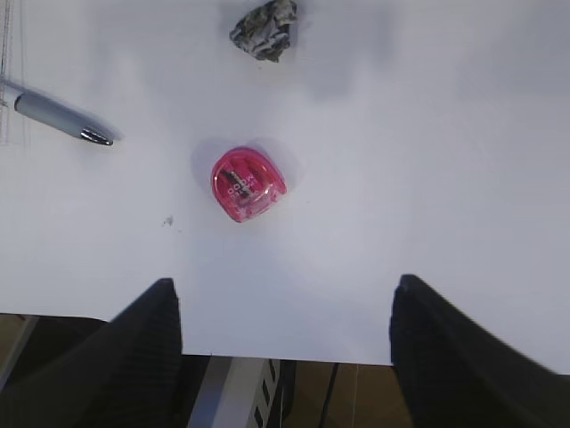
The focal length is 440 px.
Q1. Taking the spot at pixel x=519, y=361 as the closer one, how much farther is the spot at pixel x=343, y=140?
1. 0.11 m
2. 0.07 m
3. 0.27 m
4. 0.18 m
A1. 4

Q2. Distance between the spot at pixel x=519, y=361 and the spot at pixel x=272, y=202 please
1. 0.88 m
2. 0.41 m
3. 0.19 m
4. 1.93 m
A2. 3

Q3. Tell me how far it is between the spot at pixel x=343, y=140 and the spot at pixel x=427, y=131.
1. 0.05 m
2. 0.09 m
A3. 1

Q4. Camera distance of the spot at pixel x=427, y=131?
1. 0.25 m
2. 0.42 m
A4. 1

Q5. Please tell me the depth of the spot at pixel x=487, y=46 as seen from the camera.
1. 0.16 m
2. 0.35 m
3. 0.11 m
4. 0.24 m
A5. 4

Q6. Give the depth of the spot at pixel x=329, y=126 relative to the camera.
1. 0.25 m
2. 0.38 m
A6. 1

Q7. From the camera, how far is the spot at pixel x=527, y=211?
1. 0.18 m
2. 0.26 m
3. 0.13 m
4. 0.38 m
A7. 2

